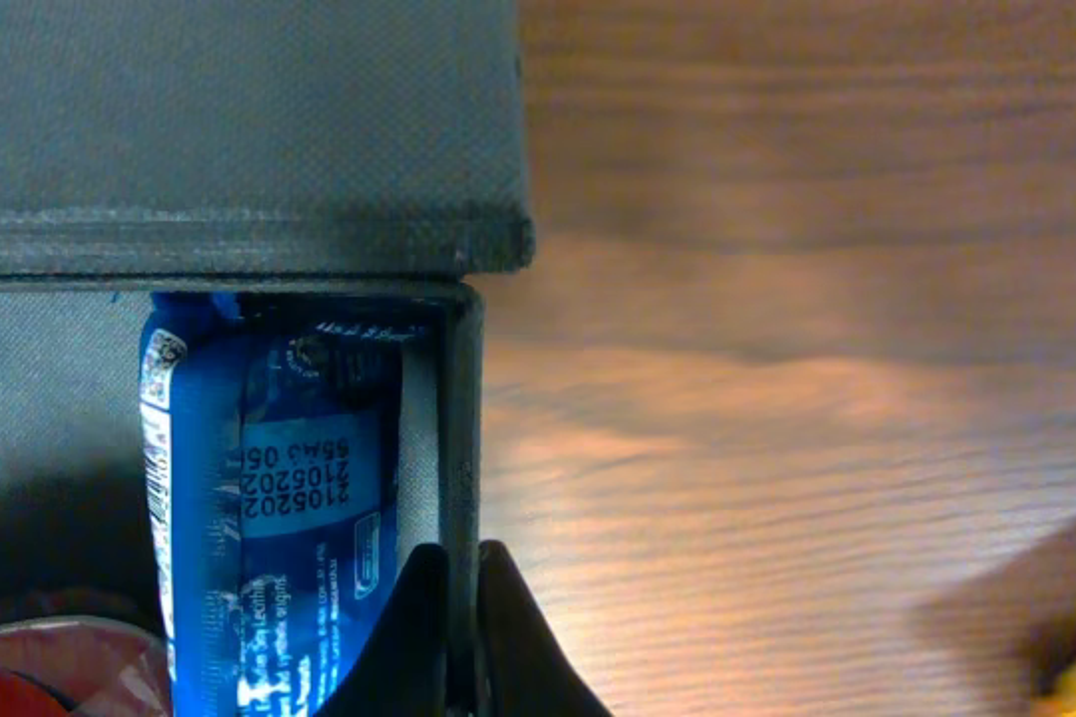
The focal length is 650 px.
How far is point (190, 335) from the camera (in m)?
0.097
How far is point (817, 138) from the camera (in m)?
0.152
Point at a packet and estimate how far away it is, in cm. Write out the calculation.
Position in the image: (271, 385)
Endpoints: (149, 500), (397, 516)
Size in pixels = sqrt((397 - 149)^2 + (516 - 500)^2) = 249 px
True size: about 3.8 cm
Depth = focal length * true size / size in pixels = 650 * 3.8 / 249 = 9.9 cm
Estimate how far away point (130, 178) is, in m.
0.062
